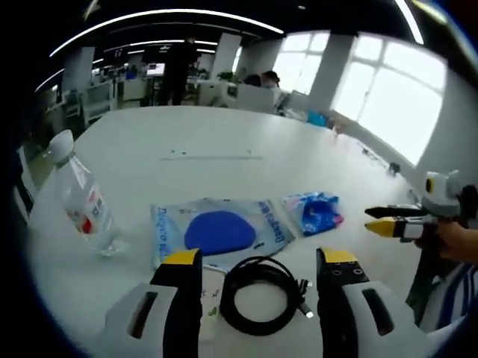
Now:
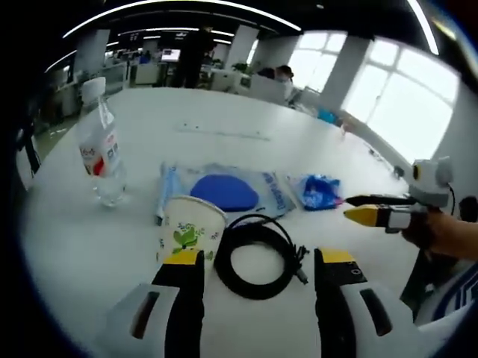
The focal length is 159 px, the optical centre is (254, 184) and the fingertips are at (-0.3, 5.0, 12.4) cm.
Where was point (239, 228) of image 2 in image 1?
[239, 270]
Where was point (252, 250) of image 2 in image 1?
[254, 289]
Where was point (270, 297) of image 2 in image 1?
[274, 333]
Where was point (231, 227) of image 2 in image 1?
[232, 271]
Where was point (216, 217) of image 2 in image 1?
[215, 275]
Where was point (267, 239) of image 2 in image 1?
[269, 276]
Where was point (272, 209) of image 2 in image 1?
[271, 243]
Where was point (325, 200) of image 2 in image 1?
[324, 221]
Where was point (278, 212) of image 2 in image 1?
[277, 246]
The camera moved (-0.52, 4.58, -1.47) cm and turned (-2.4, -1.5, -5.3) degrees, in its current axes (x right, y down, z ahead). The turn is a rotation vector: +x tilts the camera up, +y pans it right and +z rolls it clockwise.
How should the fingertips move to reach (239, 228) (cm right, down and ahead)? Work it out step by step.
Match in image 1: (239, 270)
Lens distortion: too large to triangulate
Depth ~ 21.4 cm
Right of the camera ~ -2.1 cm
Down from the camera ~ 6.2 cm
From the fingertips = (right, down, depth) - fingertips = (-2.1, 6.2, 21.4) - (-0.3, 5.0, 12.4) = (-1.8, 1.2, 9.0) cm
Would the fingertips close on that exact spot? no
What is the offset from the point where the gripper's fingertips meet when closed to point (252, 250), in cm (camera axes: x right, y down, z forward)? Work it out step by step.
Match in image 1: (254, 289)
Lens distortion: too large to triangulate
Depth ~ 20.2 cm
Right of the camera ~ -0.4 cm
Down from the camera ~ 9.0 cm
From the fingertips = (right, down, depth) - fingertips = (-0.4, 9.0, 20.2) - (-0.3, 5.0, 12.4) = (-0.1, 4.0, 7.8) cm
Would the fingertips close on that exact spot? no
